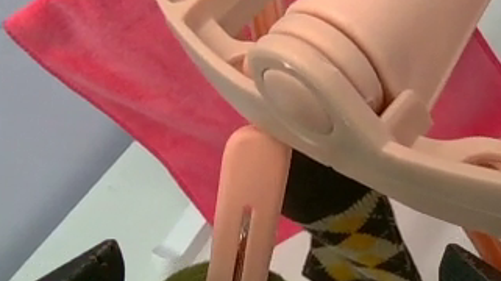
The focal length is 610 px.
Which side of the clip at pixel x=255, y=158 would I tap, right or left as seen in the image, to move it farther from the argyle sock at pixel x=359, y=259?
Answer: Right.
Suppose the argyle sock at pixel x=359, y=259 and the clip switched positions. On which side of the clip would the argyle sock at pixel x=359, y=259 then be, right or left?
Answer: Left.
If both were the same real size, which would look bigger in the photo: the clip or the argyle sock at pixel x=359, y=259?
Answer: The clip.
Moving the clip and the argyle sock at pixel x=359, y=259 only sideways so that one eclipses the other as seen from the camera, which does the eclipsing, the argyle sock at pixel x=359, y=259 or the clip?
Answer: The clip.
